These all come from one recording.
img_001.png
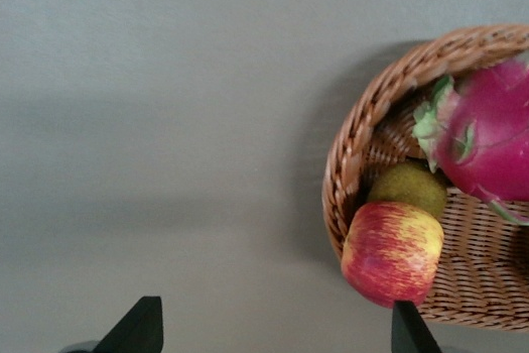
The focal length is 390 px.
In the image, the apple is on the right.
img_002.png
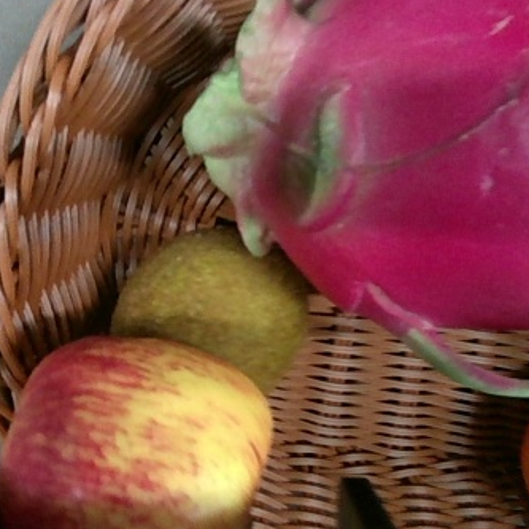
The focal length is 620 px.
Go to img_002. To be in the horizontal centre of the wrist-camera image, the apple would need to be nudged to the right.
